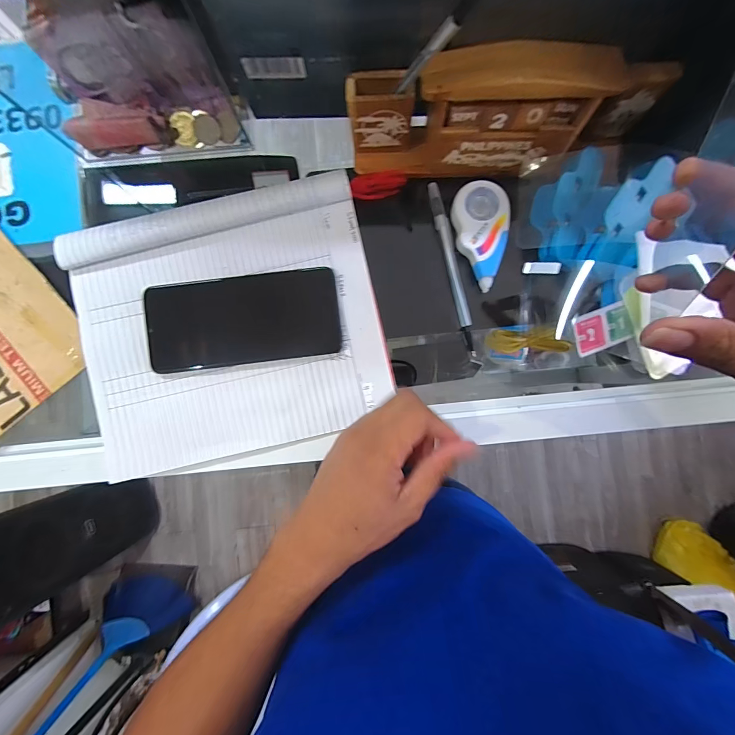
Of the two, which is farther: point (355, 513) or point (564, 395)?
point (564, 395)

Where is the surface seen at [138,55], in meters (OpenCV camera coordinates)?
(-0.172, -0.234, 0.260)

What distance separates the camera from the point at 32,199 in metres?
0.313

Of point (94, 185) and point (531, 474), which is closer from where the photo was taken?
point (94, 185)

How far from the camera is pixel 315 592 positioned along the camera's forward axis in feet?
0.794

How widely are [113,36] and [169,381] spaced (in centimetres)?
25.3

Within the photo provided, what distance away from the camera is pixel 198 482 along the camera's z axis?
1339mm

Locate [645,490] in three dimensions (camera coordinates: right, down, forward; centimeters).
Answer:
(107.9, 47.8, 134.5)

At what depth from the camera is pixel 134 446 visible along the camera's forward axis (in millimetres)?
294

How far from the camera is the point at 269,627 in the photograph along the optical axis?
0.243 m

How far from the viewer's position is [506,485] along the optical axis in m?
1.337

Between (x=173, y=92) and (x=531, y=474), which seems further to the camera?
(x=531, y=474)

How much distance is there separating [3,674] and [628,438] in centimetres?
216.5

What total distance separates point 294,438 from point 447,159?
268mm

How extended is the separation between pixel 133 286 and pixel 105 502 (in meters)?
1.090

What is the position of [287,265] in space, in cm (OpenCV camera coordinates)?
(-7.0, -8.8, 30.1)

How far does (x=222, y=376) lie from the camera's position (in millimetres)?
299

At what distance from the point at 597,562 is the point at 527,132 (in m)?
1.424

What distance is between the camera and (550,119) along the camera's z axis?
10.41 inches

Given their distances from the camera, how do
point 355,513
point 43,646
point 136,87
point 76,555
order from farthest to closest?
point 43,646, point 76,555, point 136,87, point 355,513

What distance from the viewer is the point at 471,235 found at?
0.969ft

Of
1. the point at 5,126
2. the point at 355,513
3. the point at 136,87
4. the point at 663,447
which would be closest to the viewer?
the point at 355,513

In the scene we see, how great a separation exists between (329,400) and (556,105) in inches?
11.11
